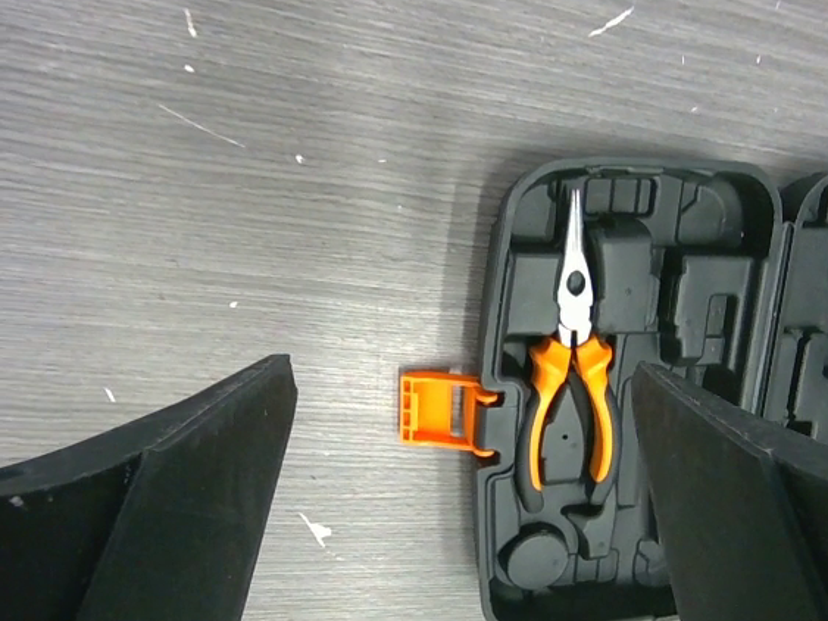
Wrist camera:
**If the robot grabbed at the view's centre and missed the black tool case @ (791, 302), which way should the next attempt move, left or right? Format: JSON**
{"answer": "right"}

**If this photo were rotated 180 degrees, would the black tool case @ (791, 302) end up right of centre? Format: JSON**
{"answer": "no"}

